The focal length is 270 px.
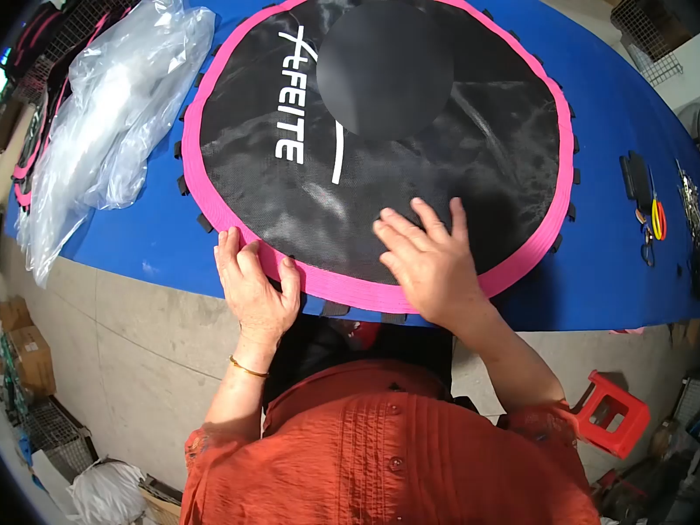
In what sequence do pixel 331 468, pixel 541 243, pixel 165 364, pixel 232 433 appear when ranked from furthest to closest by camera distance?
1. pixel 165 364
2. pixel 541 243
3. pixel 232 433
4. pixel 331 468

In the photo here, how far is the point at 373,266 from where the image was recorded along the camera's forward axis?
0.360 metres

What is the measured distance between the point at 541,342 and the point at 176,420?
209.7 cm

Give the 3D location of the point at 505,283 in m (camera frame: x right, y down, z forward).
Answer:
(0.220, 0.030, 0.337)

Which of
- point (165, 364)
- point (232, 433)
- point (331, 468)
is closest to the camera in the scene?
point (331, 468)

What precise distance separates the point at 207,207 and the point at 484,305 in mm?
401

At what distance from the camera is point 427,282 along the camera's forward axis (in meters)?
0.298

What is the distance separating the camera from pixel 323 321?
0.530 meters

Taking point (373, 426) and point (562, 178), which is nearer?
point (373, 426)

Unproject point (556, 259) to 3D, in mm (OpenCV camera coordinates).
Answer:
(335, -4, 345)

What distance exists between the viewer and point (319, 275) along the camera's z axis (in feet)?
1.191

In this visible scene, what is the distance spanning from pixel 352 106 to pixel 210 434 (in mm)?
520

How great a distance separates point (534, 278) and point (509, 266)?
6.8 centimetres

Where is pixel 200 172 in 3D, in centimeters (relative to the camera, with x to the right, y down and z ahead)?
(-23.7, -14.0, 36.2)

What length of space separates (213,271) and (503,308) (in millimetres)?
446

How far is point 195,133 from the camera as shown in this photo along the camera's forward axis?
0.363 metres

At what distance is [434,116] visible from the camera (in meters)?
0.369

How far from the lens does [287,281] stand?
0.339m

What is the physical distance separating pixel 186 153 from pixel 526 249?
561mm

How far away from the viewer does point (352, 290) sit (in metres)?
0.358

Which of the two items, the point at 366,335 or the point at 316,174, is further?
the point at 366,335

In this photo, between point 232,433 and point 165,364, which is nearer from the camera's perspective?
point 232,433

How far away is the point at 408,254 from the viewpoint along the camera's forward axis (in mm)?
316
